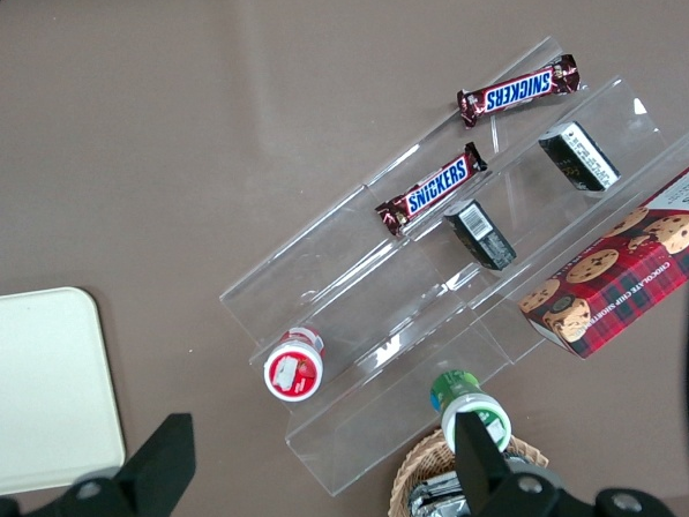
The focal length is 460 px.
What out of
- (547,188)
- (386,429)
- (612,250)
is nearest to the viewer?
(612,250)

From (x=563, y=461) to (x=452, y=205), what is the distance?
389 millimetres

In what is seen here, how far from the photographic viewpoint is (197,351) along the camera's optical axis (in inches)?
23.16

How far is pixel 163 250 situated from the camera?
577mm

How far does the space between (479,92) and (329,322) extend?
326 millimetres

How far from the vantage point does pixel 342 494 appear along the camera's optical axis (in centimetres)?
60.2

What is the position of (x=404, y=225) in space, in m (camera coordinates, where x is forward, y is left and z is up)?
(0.506, -0.066, 0.036)

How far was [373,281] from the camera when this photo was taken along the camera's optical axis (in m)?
0.575

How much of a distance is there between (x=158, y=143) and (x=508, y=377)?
0.527 m

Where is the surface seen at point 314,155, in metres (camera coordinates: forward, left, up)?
(0.567, 0.037, 0.128)

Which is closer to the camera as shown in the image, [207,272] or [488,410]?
[488,410]

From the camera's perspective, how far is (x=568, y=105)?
1.781 ft

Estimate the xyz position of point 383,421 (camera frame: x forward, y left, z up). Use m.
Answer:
(0.503, -0.043, -0.180)

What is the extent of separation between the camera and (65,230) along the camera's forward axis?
1.891ft

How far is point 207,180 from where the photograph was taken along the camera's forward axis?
57.0cm

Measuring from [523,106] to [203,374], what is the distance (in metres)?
0.518

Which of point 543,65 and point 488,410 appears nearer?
point 488,410

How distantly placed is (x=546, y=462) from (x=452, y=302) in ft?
0.821

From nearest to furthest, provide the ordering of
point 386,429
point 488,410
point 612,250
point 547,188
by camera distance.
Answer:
point 488,410 < point 612,250 < point 386,429 < point 547,188

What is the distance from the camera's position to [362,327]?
584 mm

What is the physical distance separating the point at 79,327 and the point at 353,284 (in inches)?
13.59

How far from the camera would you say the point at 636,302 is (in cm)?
34.9

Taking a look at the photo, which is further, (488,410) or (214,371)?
(214,371)
